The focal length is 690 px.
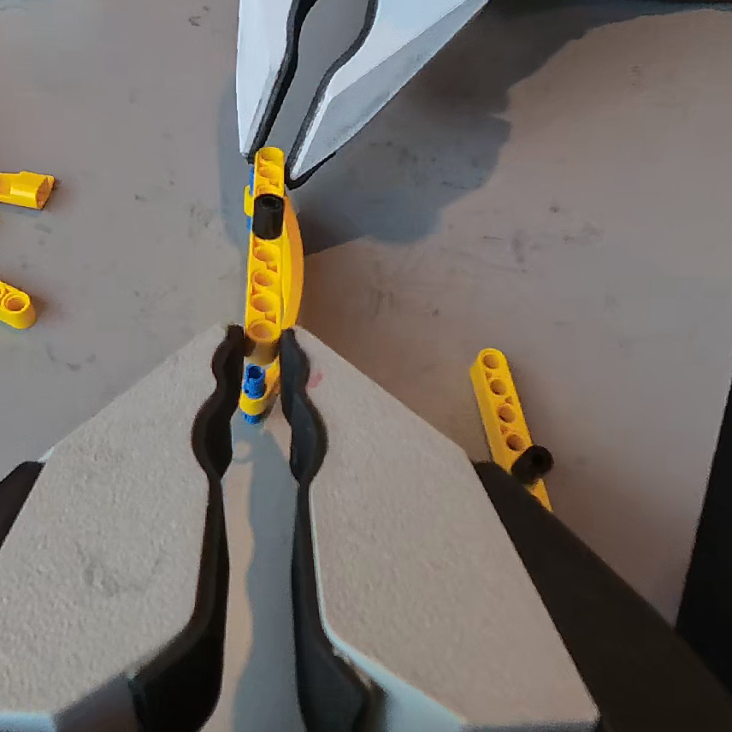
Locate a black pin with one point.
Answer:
[535, 463]

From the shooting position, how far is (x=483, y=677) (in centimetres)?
6.9

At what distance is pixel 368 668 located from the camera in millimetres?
68

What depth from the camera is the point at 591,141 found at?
257 millimetres

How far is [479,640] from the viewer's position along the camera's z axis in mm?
73

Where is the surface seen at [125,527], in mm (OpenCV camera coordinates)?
(-30, 20, 80)

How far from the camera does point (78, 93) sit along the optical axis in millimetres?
227

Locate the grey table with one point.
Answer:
[554,253]

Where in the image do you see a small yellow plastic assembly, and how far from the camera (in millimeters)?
[269, 270], 155 millimeters

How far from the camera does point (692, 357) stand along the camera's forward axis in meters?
0.218

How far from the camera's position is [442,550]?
8.3cm

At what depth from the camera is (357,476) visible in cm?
9.3
